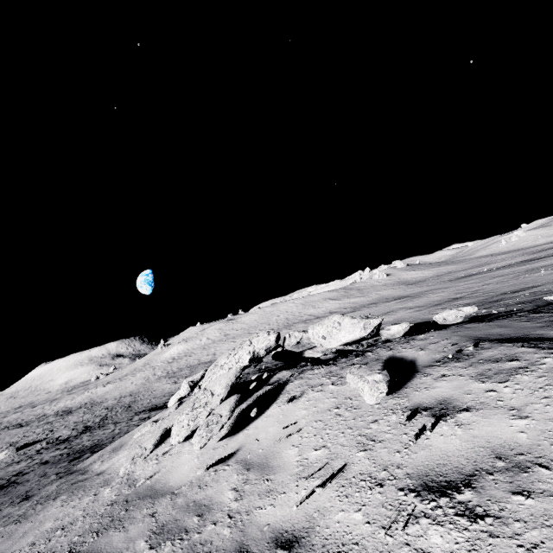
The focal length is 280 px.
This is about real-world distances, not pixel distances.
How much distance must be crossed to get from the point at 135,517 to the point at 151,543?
0.83 metres

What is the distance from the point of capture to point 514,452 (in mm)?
2254

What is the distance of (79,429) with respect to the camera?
29.0 meters

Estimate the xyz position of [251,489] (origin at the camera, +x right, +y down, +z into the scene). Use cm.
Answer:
(-28, 245, 318)

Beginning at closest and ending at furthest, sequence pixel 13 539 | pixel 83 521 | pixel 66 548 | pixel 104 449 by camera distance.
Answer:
pixel 66 548 → pixel 83 521 → pixel 13 539 → pixel 104 449

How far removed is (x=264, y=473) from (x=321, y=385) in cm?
209

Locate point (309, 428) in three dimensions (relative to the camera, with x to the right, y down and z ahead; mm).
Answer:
(472, 2150, 3920)

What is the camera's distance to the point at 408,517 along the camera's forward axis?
211 cm

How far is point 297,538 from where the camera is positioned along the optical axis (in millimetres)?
2328

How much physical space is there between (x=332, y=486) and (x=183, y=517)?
181 centimetres

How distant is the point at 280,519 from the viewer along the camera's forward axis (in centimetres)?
259

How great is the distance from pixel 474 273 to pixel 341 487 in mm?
70182

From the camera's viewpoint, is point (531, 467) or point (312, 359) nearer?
point (531, 467)

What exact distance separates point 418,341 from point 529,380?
226 centimetres

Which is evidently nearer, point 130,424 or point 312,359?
point 312,359

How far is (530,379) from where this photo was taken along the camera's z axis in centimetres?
298

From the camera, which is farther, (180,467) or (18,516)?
(18,516)

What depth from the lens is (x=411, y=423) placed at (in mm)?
3105

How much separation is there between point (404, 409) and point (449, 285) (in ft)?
182

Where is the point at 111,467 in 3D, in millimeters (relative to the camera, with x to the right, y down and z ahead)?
(-3602, 4169, 6051)

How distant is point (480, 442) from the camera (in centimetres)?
248

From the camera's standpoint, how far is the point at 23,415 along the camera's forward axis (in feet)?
224

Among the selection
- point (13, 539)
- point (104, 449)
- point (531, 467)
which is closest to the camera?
point (531, 467)
